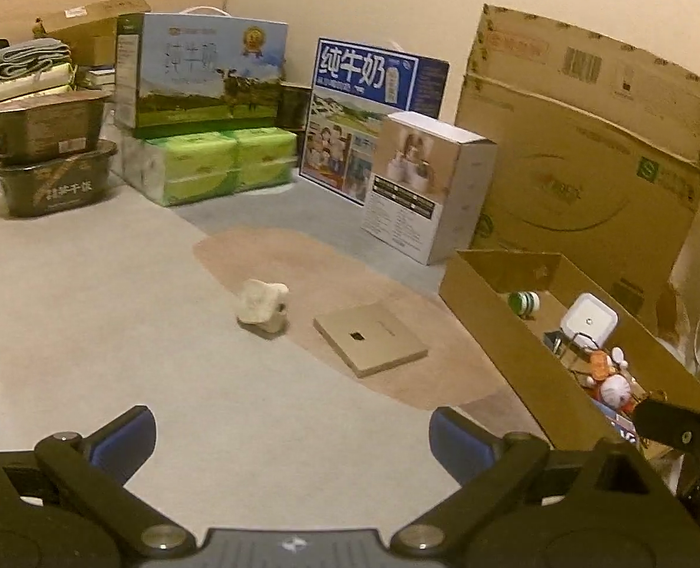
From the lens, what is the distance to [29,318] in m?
0.352

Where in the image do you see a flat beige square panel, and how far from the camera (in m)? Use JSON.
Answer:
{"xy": [369, 335], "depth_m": 0.439}

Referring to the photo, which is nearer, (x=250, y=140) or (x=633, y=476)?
(x=633, y=476)

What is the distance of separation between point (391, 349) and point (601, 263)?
1.214ft

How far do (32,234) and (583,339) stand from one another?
732 mm

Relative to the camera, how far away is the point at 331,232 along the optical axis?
0.643 meters

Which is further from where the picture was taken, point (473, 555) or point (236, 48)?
point (236, 48)

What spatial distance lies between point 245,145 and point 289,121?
187mm

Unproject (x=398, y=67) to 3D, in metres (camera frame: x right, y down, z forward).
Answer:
(0.083, -0.339, 0.633)

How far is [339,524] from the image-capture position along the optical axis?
26.5 centimetres

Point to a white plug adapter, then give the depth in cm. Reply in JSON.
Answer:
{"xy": [263, 306], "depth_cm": 40.6}

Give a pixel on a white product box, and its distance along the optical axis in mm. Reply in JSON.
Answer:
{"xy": [426, 190], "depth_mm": 580}

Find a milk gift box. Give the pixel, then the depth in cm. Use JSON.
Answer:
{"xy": [202, 78], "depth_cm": 61.5}

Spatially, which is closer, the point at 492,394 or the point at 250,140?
the point at 492,394

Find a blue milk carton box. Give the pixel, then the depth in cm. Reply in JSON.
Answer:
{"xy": [373, 107], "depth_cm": 68.6}

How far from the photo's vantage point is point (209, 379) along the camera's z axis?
0.351 m

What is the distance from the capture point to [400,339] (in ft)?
1.454

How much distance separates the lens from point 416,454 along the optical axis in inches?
13.05

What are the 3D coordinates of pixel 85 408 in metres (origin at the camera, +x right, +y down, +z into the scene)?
(-0.205, 0.098, 0.289)

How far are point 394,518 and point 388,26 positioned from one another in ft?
4.794

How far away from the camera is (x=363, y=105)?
0.697m

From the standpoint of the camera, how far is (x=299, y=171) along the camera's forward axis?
33.21 inches

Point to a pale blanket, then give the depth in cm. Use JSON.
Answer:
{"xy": [69, 314], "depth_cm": 37.3}
